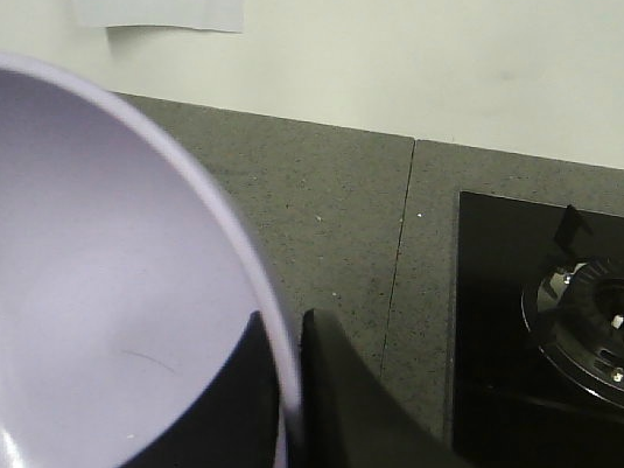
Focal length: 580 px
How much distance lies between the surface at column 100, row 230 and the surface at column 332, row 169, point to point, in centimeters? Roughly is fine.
56

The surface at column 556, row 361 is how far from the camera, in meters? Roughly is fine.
0.50

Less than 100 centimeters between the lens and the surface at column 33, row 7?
yes

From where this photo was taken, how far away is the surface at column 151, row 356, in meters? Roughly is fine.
0.16

